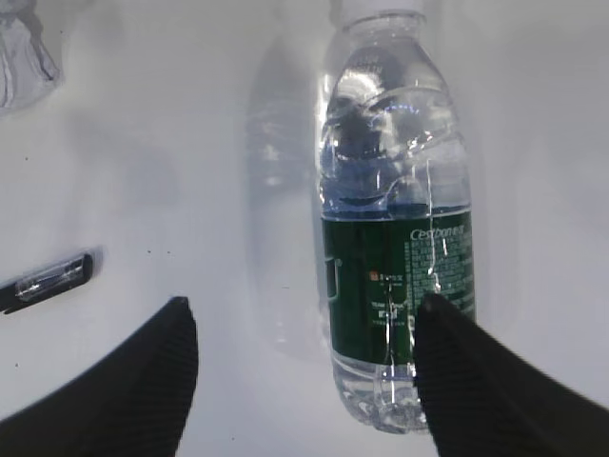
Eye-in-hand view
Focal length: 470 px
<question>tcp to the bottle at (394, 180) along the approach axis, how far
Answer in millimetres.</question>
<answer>58</answer>
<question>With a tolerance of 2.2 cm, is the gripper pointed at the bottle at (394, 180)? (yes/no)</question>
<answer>No</answer>
